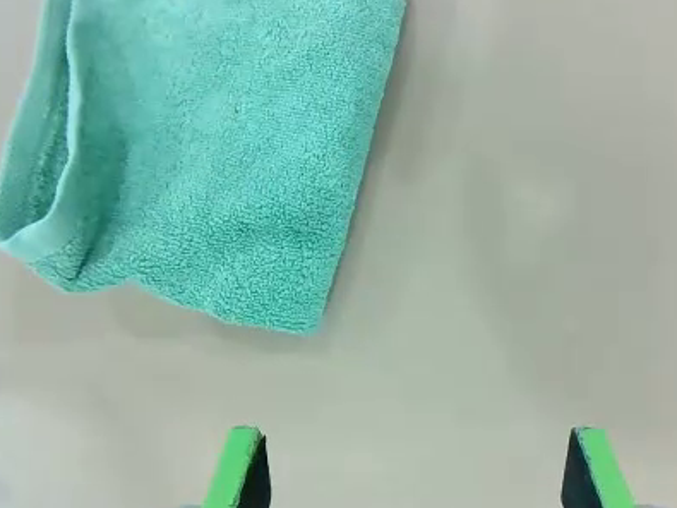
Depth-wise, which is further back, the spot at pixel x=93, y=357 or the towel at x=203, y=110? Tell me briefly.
Looks like the spot at pixel x=93, y=357.
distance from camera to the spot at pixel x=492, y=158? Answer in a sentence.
The depth is 10.7 inches.
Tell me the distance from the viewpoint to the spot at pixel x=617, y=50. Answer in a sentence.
I'd say 9.9 inches.
